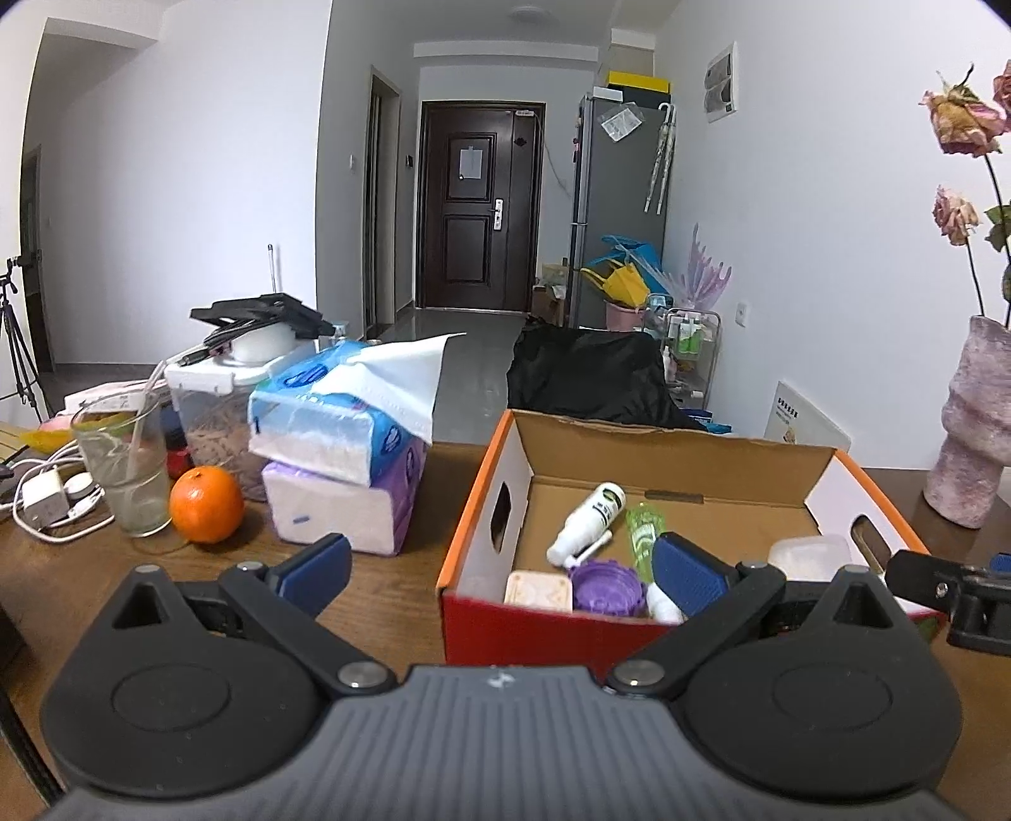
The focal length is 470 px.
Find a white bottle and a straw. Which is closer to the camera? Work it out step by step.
White bottle: pixel (587, 520), depth ≈ 33.9 cm
Straw: pixel (136, 434), depth ≈ 29.0 cm
Compare the depths: 29.0 < 33.9
Closer to the camera: straw
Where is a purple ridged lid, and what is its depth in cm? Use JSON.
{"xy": [606, 583], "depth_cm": 27.7}
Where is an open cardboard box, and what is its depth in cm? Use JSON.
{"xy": [688, 457], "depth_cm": 40.1}
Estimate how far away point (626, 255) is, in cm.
236.7
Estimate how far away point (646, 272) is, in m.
2.305
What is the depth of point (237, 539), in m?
0.326
